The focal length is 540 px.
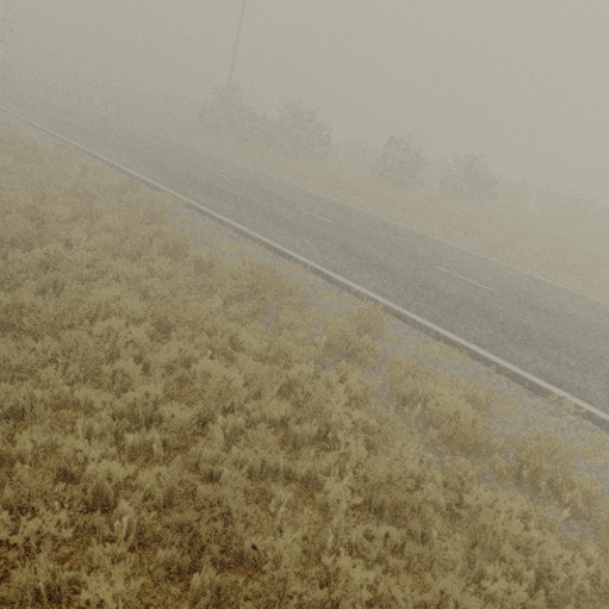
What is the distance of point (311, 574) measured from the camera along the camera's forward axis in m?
5.56

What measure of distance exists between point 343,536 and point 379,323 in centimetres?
625

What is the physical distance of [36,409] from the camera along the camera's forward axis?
273 inches

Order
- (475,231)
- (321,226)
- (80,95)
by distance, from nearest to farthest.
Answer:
(321,226) → (475,231) → (80,95)

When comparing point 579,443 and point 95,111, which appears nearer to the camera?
point 579,443

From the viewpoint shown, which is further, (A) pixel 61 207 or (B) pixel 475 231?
(B) pixel 475 231

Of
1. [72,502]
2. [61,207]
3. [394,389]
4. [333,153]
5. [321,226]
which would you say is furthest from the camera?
[333,153]

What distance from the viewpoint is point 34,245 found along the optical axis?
37.7 ft

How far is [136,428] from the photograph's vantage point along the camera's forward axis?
7410mm

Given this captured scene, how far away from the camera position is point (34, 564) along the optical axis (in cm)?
512

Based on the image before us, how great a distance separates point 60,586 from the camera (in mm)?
5104

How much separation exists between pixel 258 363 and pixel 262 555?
142 inches

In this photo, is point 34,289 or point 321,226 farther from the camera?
point 321,226

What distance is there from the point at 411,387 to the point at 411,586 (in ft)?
11.7

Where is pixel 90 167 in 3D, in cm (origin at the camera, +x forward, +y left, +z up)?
(2035, 843, 545)

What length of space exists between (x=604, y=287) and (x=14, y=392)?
1759 cm

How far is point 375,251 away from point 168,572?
38.6 feet

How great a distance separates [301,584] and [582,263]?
17425 mm

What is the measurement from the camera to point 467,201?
95.8ft

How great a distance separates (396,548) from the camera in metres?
6.64
